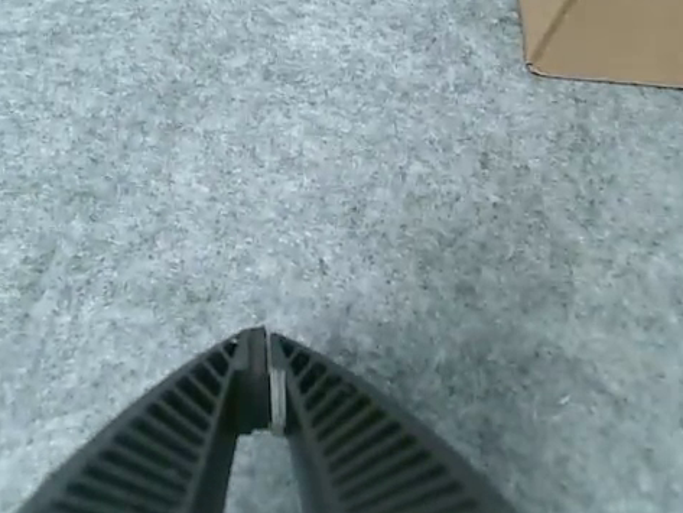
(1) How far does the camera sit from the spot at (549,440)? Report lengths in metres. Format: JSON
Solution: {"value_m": 0.177}
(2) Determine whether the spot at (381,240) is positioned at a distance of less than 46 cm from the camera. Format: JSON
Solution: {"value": true}
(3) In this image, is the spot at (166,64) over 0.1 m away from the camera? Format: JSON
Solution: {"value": true}
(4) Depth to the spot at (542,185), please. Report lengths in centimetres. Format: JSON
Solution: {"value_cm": 20.8}
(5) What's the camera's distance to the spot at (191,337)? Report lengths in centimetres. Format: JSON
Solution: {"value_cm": 17.1}
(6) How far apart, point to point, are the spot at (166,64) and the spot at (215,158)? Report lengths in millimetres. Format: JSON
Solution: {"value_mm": 38}
